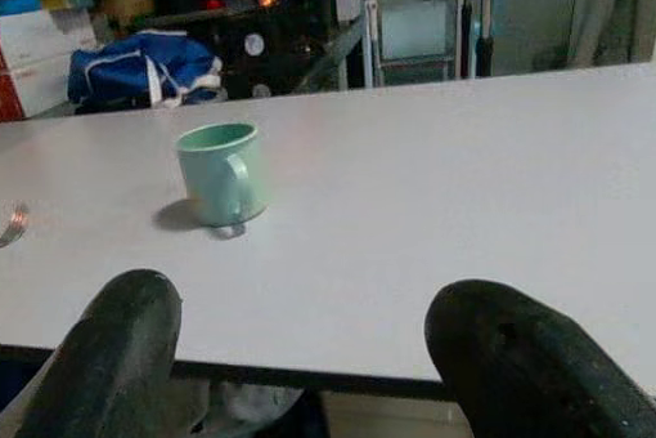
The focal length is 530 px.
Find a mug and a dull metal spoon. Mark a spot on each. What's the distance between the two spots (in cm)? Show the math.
Mug: pixel (219, 155), depth: about 44.0 cm
Dull metal spoon: pixel (18, 219), depth: about 54.0 cm
Gap in the image plane: about 22.1 cm
Depth gap = 54.0 - 44.0 = 10.0 cm
Straight-line distance = sqrt(gap in the image plane^2 + depth gap^2) = sqrt(22.1^2 + 10.0^2) = 24.3 cm
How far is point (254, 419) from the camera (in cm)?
81.1
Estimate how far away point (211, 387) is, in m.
0.81
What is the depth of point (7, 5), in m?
1.05
